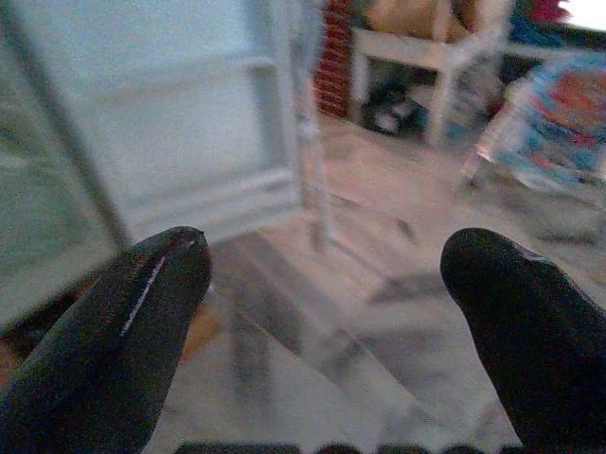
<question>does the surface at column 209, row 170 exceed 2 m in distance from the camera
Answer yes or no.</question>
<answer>no</answer>
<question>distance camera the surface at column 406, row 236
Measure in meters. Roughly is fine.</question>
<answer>Close to 1.18 m.</answer>
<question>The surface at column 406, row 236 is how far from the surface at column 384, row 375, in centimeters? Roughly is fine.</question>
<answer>Roughly 47 cm.</answer>
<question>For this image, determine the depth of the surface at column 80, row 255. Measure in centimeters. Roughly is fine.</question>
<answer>Approximately 84 cm.</answer>
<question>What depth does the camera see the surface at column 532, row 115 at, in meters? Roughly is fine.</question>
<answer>Close to 1.31 m.</answer>
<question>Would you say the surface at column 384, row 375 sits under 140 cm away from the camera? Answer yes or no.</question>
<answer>yes</answer>
